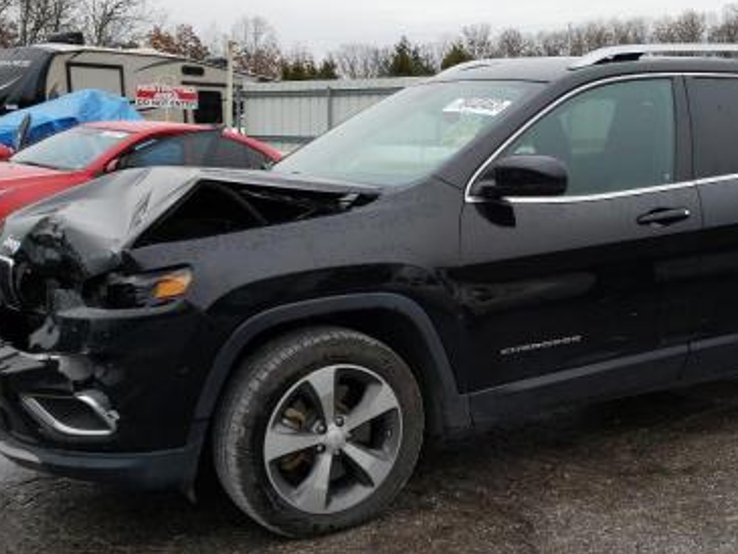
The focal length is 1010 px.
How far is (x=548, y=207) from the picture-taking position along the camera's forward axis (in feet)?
12.8

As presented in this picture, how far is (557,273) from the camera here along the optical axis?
12.7 feet

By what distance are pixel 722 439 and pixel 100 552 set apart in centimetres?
283

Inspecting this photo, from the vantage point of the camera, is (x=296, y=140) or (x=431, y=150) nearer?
(x=431, y=150)

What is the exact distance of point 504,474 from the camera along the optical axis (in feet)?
14.1

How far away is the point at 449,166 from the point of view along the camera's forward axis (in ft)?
12.7

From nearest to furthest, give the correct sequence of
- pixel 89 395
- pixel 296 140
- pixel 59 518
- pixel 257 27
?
pixel 89 395 < pixel 59 518 < pixel 296 140 < pixel 257 27

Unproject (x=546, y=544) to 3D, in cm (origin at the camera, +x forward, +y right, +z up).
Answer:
(354, 63, -96)

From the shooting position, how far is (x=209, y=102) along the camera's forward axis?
19830 mm

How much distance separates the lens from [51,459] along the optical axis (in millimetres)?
3447

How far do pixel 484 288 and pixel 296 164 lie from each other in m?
1.30

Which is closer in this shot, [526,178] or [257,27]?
[526,178]

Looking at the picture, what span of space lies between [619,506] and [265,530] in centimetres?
137

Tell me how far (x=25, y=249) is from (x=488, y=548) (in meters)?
1.92

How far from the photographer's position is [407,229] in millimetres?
3685

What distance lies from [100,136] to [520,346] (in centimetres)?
716

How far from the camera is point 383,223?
3.66 m

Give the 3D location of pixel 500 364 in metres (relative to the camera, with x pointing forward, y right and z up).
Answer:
(3.83, 0.50, -0.34)

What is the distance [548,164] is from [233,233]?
3.84 feet

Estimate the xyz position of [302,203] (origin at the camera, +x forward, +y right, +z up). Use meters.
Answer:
(3.60, -0.23, 0.26)

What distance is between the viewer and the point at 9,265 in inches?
146

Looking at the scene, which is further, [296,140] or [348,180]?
[296,140]

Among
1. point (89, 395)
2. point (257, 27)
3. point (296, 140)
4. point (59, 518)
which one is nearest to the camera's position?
point (89, 395)
